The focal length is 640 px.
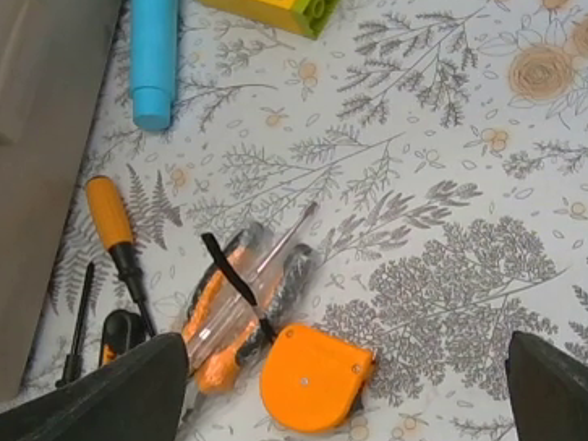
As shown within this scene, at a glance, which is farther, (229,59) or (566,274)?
(229,59)

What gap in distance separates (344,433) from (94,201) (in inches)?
9.19

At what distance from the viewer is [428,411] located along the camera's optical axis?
34.8 cm

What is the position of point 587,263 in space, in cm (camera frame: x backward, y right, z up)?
(-34.4, 16.6, -2.4)

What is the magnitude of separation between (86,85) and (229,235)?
0.161 m

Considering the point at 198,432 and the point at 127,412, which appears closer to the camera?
the point at 127,412

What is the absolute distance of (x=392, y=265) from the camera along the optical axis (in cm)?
38.4

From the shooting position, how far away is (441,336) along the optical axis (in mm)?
360

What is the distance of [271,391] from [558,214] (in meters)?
0.196

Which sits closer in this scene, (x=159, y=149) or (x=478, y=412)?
(x=478, y=412)

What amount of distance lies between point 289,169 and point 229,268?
0.096 meters

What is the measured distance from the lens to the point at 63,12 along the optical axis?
1.480ft

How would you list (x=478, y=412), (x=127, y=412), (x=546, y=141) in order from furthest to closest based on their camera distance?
(x=546, y=141) → (x=478, y=412) → (x=127, y=412)

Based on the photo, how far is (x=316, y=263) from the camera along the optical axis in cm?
40.2

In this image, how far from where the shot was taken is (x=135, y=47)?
47.5 cm

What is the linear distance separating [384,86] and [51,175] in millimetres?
235

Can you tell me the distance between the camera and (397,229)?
0.390 m

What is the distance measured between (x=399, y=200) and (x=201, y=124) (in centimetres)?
15.9

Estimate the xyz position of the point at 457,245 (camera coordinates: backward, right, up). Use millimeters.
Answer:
(-374, 98, -15)

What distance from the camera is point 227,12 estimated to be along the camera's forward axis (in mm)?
491

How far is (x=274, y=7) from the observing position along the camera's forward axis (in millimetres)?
442

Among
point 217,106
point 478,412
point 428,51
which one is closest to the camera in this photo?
point 478,412

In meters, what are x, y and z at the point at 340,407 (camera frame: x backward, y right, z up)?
(-0.346, 0.026, -0.104)
